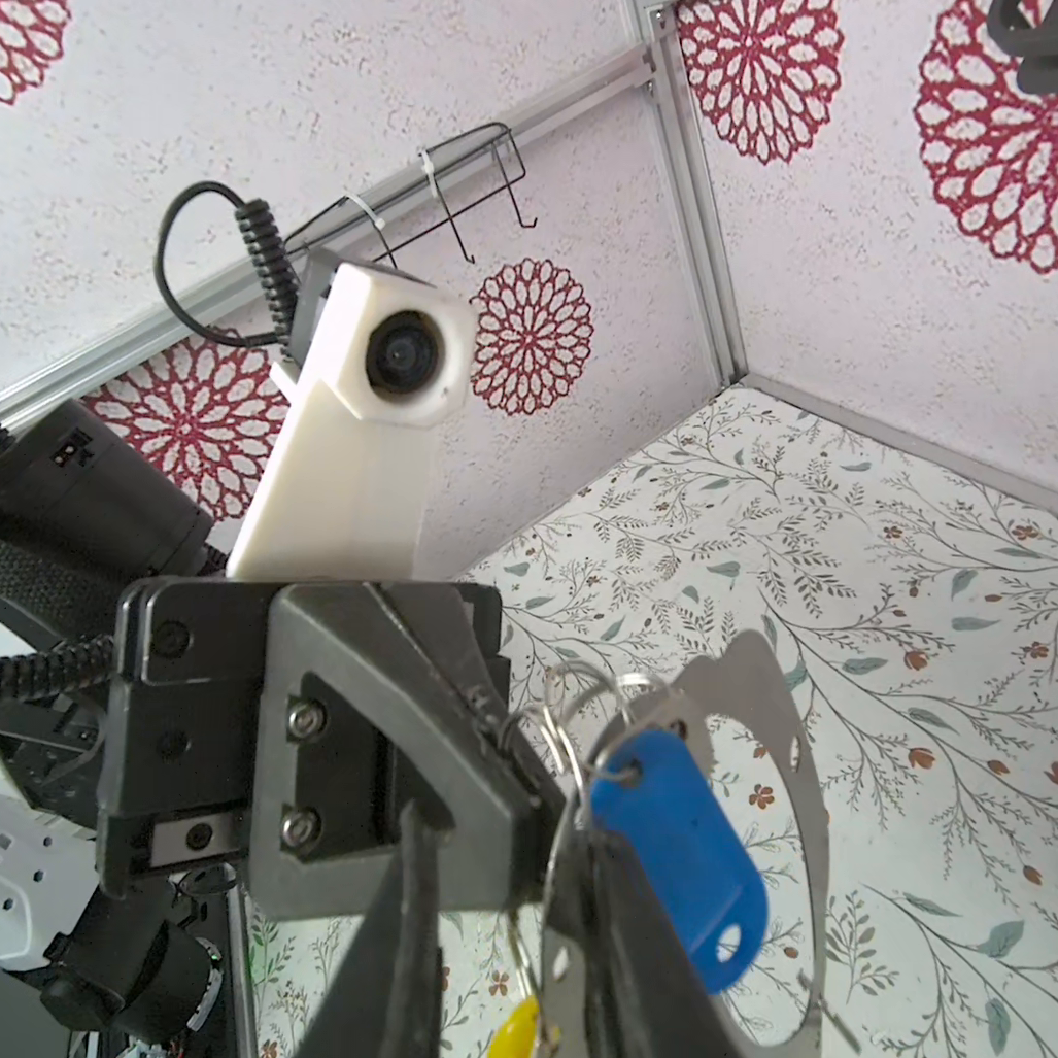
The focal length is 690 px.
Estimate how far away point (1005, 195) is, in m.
0.512
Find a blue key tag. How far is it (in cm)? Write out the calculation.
Location: (706, 881)
Edge pixels: (618, 750), (755, 956)
Span in the image = √((755 − 618)² + (956 − 750)²) = 247 px
Actual span ≈ 3.7 cm
Distance = focal length × actual span / span in the image = 690 × 3.7 / 247 = 10.3 cm
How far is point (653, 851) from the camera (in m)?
0.105
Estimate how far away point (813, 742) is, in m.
0.491
